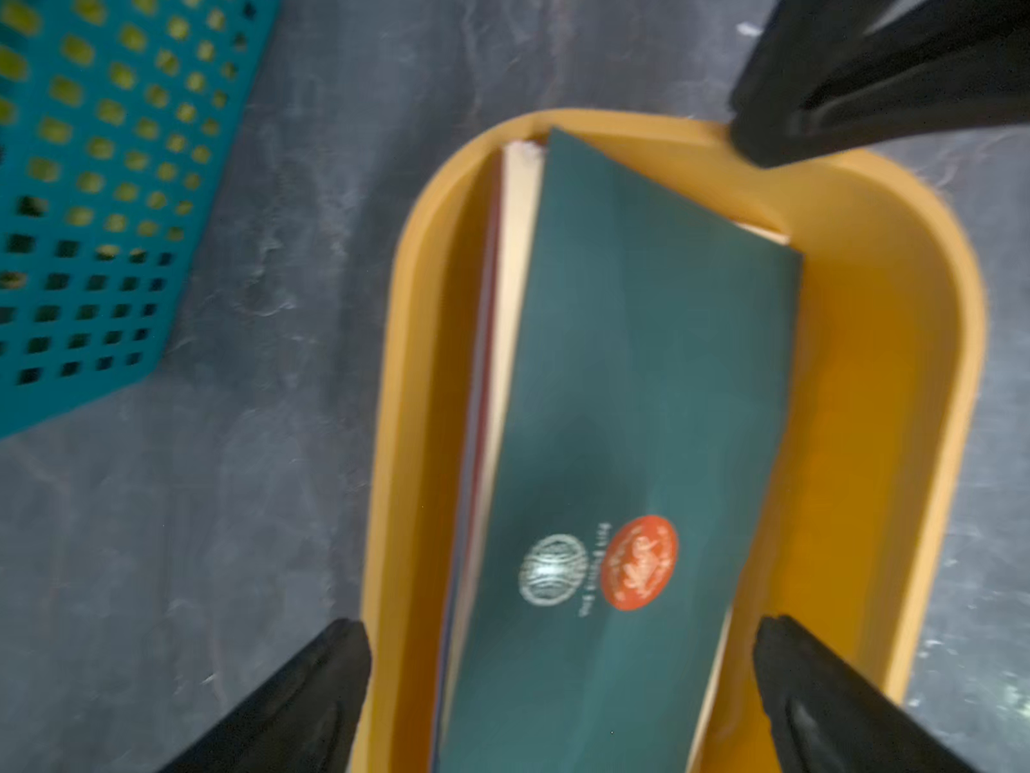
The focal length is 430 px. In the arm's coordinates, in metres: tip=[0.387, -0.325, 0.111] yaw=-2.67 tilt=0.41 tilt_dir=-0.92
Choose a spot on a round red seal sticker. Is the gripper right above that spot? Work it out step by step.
Round red seal sticker: at (639, 563)
Spot straight below the gripper: (567, 568)
Gap right in the picture: about 0.022 m
Gap up in the picture: about -0.003 m
Picture right, in the arm's axes = (cos(yaw), sin(yaw)) = (cos(-2.67), sin(-2.67)) = (-0.891, -0.454)
Picture up, in the arm's axes = (-sin(yaw), cos(yaw)) = (0.454, -0.891)
Move = gap right * picture right + gap up * picture up = 0.022 * (-0.891, -0.454) + (-0.003) * (0.454, -0.891) = (-0.021, -0.007) m
Goal = tip + move = (0.387, -0.325) + (-0.021, -0.007) = (0.366, -0.332) m
Length of the move = sqrt((-0.021)^2 + (-0.007)^2) = 0.022 m
Lined up (within 0.02 m)? 0.022 >= 0.02, so no
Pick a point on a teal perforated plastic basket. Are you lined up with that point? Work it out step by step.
Teal perforated plastic basket: at (59, 200)
Spot straight below the gripper: (567, 568)
Gap right in the picture: about -0.155 m
Gap up in the picture: about 0.103 m
Picture right, in the arm's axes = (cos(yaw), sin(yaw)) = (cos(-2.67), sin(-2.67)) = (-0.891, -0.454)
Picture up, in the arm's axes = (-sin(yaw), cos(yaw)) = (0.454, -0.891)
Move = gap right * picture right + gap up * picture up = -0.155 * (-0.891, -0.454) + 0.103 * (0.454, -0.891) = (0.185, -0.021) m
Goal = tip + move = (0.387, -0.325) + (0.185, -0.021) = (0.572, -0.346) m
Length of the move = sqrt(0.185^2 + (-0.021)^2) = 0.186 m
Lined up (within 0.02 m)? 0.186 >= 0.02, so no
